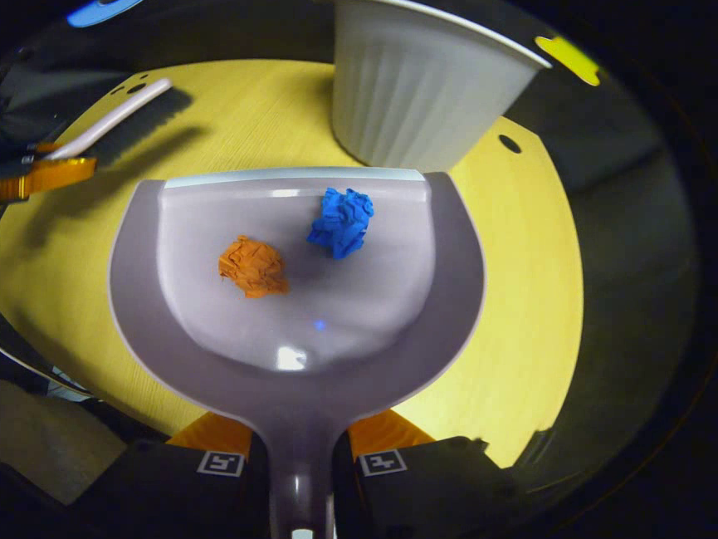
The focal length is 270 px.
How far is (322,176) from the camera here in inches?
6.08

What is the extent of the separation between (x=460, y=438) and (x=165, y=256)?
0.187 m

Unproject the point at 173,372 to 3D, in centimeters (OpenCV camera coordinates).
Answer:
(-8.0, 5.4, 8.9)

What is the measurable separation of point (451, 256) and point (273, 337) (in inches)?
4.52

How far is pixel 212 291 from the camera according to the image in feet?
0.443

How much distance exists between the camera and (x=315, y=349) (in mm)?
140

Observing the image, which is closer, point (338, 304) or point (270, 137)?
point (338, 304)

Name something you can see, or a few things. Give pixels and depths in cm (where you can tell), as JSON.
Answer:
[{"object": "orange paper ball", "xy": [253, 267], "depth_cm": 14.0}, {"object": "desktop", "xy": [525, 298]}, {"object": "white ribbed garbage bin", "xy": [417, 90], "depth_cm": 15.4}, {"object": "broom", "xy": [114, 119]}, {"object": "dustpan", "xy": [298, 298], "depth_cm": 14.5}, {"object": "blue paper ball", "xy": [341, 222], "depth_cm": 15.2}]

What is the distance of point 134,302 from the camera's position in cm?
9.6

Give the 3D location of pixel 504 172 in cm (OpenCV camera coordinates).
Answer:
(26.1, -18.1, 37.7)

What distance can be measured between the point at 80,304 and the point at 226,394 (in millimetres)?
265

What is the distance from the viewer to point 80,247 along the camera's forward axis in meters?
0.190

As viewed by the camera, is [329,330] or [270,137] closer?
[329,330]

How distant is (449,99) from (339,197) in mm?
134

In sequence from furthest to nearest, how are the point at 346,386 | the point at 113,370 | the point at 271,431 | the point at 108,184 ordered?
the point at 108,184 > the point at 113,370 > the point at 346,386 > the point at 271,431

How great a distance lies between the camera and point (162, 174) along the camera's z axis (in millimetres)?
246

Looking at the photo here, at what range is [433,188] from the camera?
6.71 inches

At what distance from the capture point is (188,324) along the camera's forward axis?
126 mm
